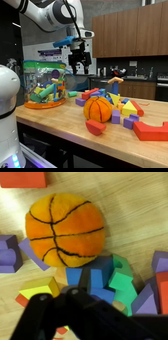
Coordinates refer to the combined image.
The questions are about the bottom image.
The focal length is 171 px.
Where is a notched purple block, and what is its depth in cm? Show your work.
Pixel: (9, 256)
Endpoints: (0, 235), (12, 273)
Apparent size = √((12 − 0)² + (273 − 235)²) = 40 px
True size ≈ 8.3 cm
Distance from the camera = focal length × true size ÷ apparent size = 171 × 8.3 ÷ 40 = 35.5 cm
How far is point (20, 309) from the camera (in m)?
0.46
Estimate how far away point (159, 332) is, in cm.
8.2
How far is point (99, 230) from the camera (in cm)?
29.1
